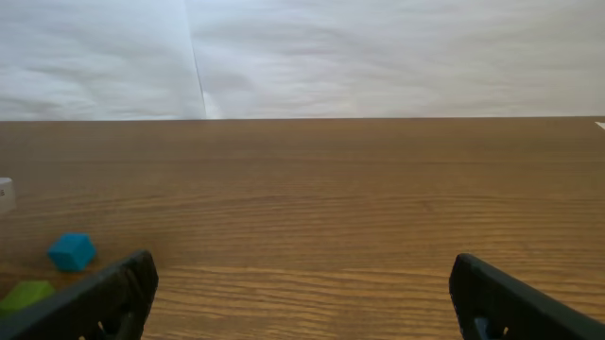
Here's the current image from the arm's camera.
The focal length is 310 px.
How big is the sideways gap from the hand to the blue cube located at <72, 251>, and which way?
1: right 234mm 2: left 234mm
2
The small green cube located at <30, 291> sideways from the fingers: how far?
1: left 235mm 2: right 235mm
1
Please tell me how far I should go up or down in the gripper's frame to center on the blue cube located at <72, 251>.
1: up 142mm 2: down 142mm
2
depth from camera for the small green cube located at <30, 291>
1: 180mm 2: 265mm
2
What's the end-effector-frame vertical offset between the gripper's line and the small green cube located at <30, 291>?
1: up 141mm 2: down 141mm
2
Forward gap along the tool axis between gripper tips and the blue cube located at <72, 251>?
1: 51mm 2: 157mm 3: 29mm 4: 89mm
2
